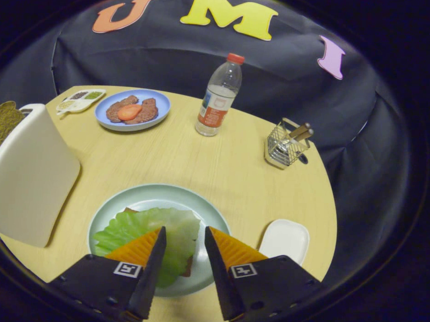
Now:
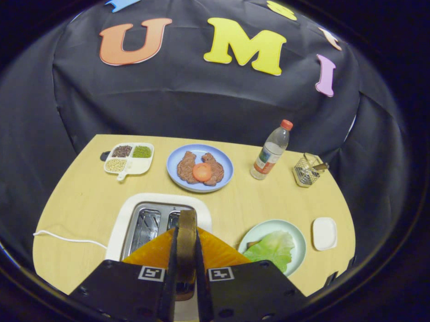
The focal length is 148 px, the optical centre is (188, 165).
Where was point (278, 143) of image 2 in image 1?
[223, 84]
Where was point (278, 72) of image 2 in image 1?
[267, 37]
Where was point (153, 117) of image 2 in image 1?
[125, 71]
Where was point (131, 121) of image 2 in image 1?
[106, 75]
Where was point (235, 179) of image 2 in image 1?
[168, 127]
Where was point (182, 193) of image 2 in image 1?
[100, 131]
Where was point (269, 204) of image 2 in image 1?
[200, 167]
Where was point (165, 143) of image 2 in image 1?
[121, 92]
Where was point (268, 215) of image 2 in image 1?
[189, 180]
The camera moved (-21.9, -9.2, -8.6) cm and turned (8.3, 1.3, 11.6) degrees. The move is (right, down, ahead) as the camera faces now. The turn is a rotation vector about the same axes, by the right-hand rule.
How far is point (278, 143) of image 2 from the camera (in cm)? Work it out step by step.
Match in image 1: (223, 84)
Lens distortion: too large to triangulate
Estimated depth ≈ 34.3 cm
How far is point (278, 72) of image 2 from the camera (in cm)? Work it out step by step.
Match in image 1: (267, 37)
Lens distortion: too large to triangulate
Estimated depth ≈ 42.4 cm
